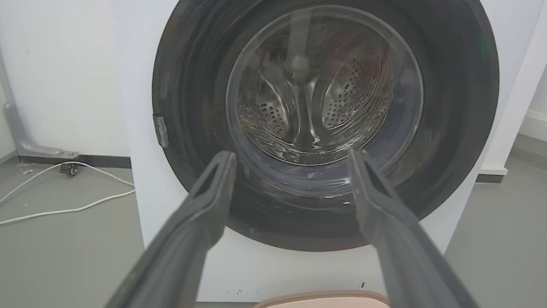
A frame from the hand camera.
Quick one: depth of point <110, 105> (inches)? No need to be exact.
42 in
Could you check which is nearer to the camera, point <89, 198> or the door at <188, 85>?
The door at <188, 85>
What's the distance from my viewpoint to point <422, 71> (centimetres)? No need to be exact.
40 cm
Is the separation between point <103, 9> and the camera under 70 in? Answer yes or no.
Yes
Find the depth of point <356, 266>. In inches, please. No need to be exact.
24 in
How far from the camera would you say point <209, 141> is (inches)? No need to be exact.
18 in
